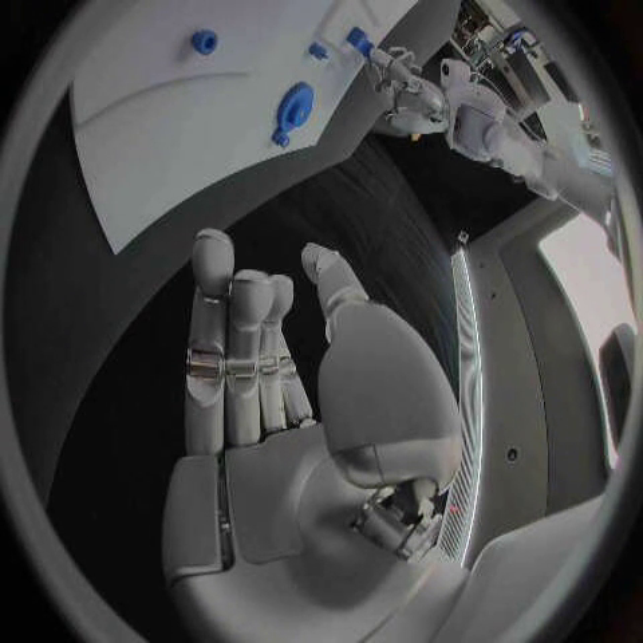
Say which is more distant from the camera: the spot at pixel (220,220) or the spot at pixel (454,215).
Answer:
the spot at pixel (454,215)
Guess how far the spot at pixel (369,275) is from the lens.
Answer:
39.8 inches
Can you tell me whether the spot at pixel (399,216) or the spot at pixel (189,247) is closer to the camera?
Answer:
the spot at pixel (189,247)
